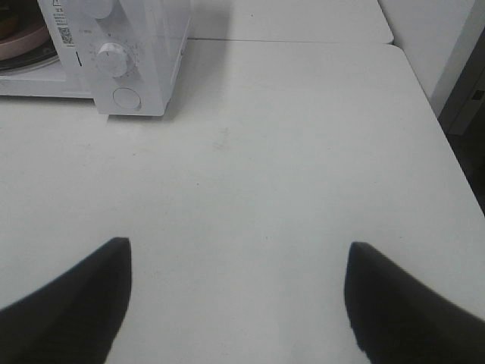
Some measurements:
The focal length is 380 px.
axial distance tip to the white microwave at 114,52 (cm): 36.3
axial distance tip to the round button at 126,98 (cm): 40.9
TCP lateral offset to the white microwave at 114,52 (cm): left: 14.1
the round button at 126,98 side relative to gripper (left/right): left
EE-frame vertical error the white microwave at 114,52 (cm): up: 3.9
